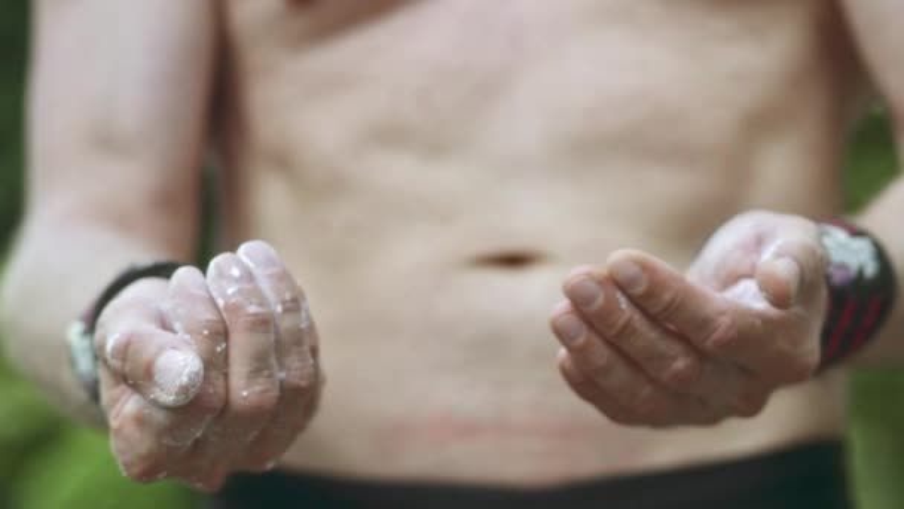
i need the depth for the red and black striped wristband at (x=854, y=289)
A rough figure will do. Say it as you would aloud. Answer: One hundred six centimetres.
